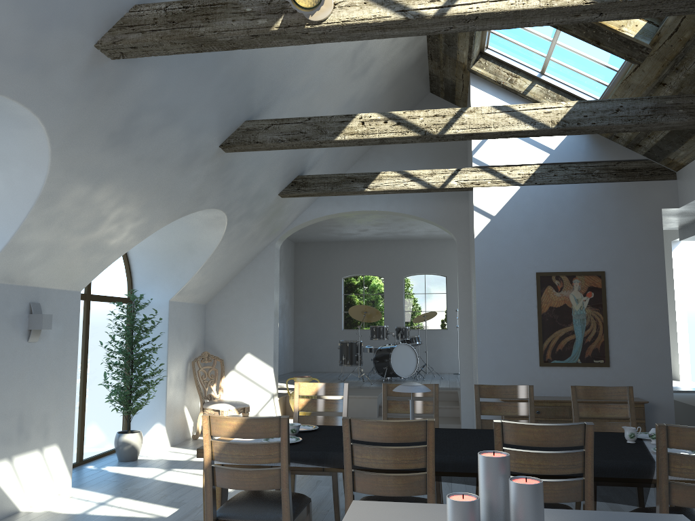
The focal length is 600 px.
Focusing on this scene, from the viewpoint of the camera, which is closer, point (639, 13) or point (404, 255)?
point (639, 13)

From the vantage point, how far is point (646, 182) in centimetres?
671

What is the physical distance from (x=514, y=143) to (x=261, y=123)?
314 centimetres

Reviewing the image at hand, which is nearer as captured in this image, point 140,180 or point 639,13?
point 639,13

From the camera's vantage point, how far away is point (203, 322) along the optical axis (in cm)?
859

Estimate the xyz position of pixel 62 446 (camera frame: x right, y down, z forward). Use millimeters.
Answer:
(-2552, 1664, 5394)

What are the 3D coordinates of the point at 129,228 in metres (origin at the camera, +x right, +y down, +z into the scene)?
(-1.97, -0.29, 5.44)

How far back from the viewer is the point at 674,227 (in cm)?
789

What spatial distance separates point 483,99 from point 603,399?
3849 mm

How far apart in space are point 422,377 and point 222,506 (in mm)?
8852

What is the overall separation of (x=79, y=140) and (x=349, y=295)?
32.7 feet

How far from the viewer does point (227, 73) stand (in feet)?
15.4

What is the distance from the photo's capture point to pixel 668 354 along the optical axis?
647cm

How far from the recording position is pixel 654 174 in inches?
265

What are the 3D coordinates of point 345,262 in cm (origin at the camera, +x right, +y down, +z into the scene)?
(-4, 5, 1370)

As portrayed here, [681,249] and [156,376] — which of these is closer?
[156,376]

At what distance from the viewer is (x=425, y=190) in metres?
7.17

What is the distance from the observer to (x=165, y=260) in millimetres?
7484

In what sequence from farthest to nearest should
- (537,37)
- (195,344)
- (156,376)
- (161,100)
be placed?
(195,344), (156,376), (537,37), (161,100)

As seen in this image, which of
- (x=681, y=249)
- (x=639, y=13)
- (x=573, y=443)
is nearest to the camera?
(x=573, y=443)

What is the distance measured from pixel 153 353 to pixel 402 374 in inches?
194

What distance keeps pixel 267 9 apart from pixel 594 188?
475 cm

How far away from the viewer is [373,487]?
9.87 ft
